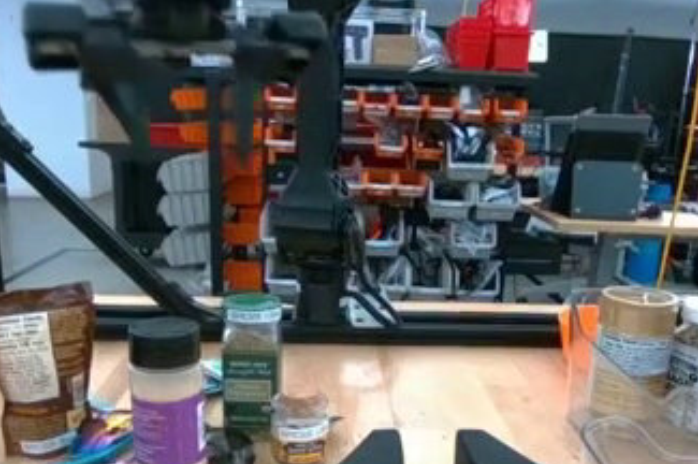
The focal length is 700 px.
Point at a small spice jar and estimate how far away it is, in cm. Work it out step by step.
Position in the image: (301, 422)
Edge pixels: (271, 429), (329, 429)
Size in the image = 329 - 271 = 58 px
Actual size ≈ 4.0 cm
Distance from the camera = focal length × actual size / size in the image = 700 × 4.0 / 58 = 48.3 cm
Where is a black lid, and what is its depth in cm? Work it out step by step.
Position in the image: (164, 340)
Edge pixels: (129, 343), (198, 343)
Size in the image = 198 - 129 = 69 px
Actual size ≈ 4.1 cm
Distance from the camera = focal length × actual size / size in the image = 700 × 4.1 / 69 = 41.6 cm
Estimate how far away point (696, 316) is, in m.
0.519
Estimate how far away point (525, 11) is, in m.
2.132
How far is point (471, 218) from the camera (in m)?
2.266
